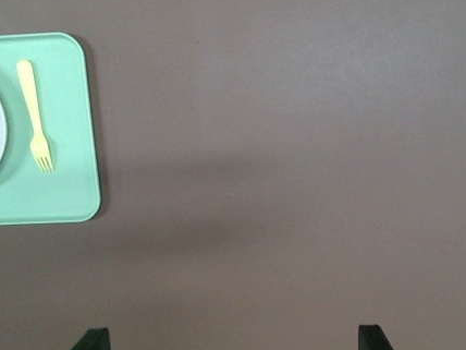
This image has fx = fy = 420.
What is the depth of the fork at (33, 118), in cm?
58.2
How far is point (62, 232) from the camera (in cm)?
62.8
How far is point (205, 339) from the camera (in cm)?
65.0
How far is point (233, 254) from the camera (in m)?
0.625
